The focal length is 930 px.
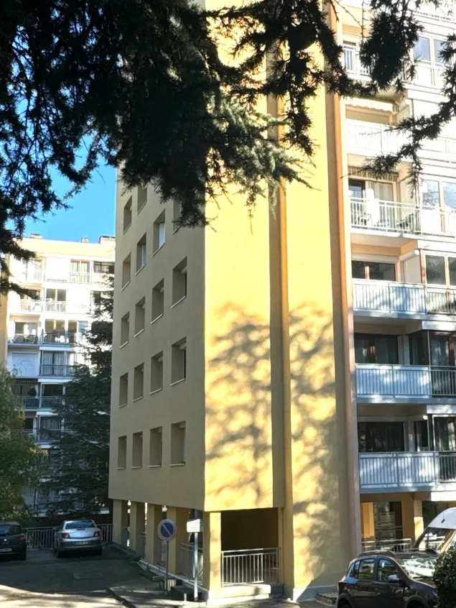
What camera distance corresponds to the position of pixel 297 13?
24.3 ft

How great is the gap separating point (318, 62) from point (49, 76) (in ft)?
7.52

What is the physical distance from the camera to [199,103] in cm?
784

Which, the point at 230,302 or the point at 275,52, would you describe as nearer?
the point at 275,52

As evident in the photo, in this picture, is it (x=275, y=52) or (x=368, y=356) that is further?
(x=368, y=356)

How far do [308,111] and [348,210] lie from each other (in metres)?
17.9

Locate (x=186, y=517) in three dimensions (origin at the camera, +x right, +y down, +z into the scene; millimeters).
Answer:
(-1184, 6217, 27620)

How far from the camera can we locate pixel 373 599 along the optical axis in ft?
52.7

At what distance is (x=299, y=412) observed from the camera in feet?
79.8

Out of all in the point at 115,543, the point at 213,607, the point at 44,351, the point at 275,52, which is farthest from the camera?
the point at 44,351

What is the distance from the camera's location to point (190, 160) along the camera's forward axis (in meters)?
8.15

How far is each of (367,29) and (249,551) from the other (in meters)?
19.1

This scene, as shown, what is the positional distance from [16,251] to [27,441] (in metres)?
41.2

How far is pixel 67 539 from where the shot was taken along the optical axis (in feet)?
130

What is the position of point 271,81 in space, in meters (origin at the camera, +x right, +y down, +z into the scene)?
(0.37, -1.85, 7.73)

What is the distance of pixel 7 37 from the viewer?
245 inches

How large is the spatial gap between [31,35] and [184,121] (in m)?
1.43

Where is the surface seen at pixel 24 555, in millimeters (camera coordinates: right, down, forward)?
(-8468, 10520, 40152)

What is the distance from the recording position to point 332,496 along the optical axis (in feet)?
79.9

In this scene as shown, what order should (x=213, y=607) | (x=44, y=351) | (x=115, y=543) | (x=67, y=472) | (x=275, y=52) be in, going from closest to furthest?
(x=275, y=52), (x=213, y=607), (x=115, y=543), (x=67, y=472), (x=44, y=351)

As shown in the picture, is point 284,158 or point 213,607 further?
point 213,607

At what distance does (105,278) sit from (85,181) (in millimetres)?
59207

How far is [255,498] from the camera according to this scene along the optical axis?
24.2m
